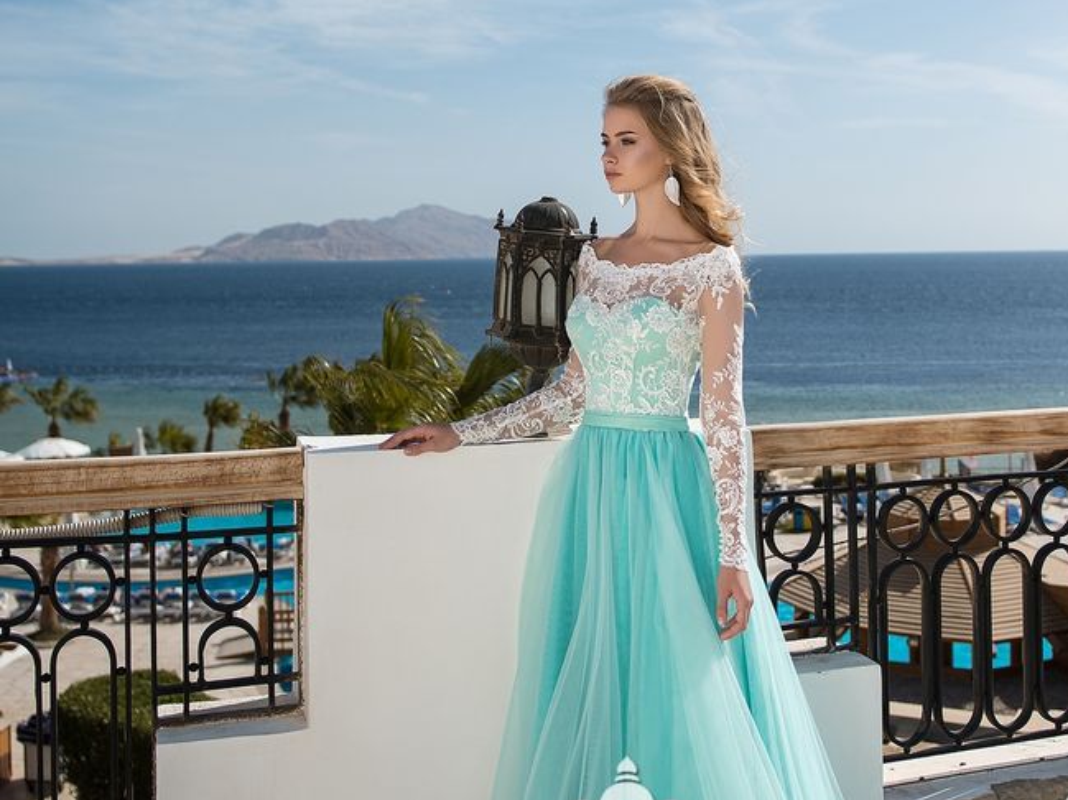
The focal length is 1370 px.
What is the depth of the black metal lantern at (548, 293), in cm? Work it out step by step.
Edge pixels: (570, 209), (528, 389)
True size ≈ 35.2 cm
Apparent size = √((570 − 528)² + (389 − 209)²) = 185 px
Distance from the camera = focal length × true size / apparent size = 1370 × 35.2 / 185 = 260.7 cm
